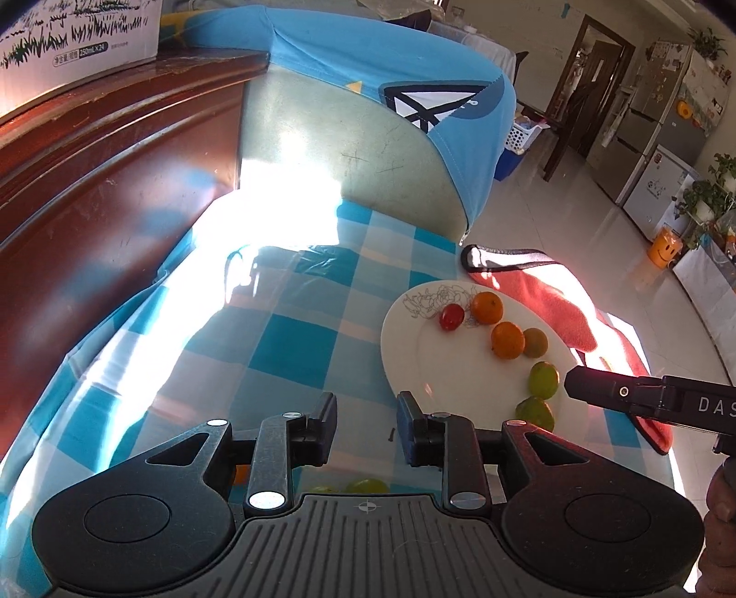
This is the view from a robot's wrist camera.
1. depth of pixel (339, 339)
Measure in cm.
27.1
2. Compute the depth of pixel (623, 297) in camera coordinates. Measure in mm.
1232
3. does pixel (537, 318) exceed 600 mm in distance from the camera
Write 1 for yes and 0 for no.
0
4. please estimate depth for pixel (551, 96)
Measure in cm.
335.5
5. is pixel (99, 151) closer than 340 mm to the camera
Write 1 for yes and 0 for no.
1
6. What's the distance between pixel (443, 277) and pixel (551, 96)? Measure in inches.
186.8
